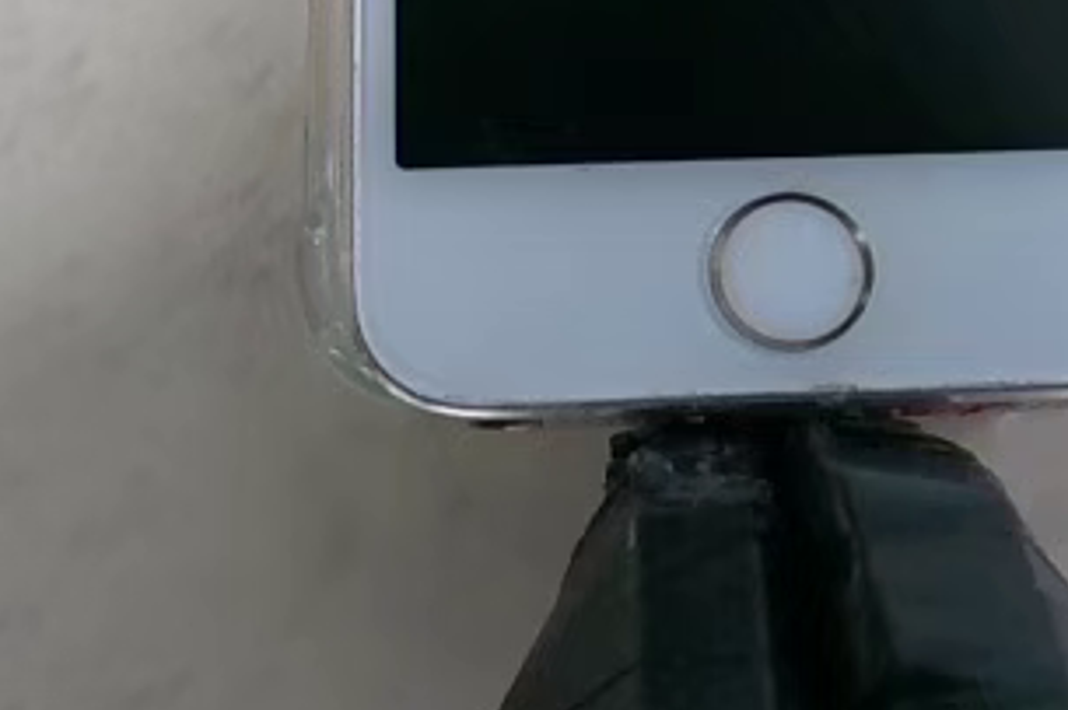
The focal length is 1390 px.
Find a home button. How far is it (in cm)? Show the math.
Location: (782, 274)
Endpoints: (709, 271), (866, 271)
Apparent size = 866 - 709 = 157 px
True size ≈ 1.0 cm
Depth = focal length × true size / apparent size = 1390 × 1.0 / 157 = 8.9 cm
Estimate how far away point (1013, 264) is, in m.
0.09
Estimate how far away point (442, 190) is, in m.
0.09
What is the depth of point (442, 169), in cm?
8.7
